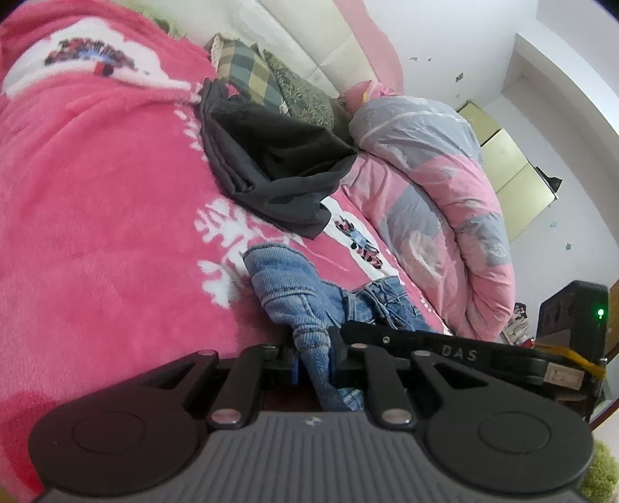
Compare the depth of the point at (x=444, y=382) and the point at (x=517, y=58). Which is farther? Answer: The point at (x=517, y=58).
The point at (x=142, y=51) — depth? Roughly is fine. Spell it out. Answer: Twenty-five centimetres.
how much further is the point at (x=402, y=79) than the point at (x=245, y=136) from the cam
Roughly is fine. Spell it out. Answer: Ninety-three centimetres.
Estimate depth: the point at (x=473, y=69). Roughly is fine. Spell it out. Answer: One hundred fifty-one centimetres.
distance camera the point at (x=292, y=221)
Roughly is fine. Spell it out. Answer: Twenty-five centimetres.
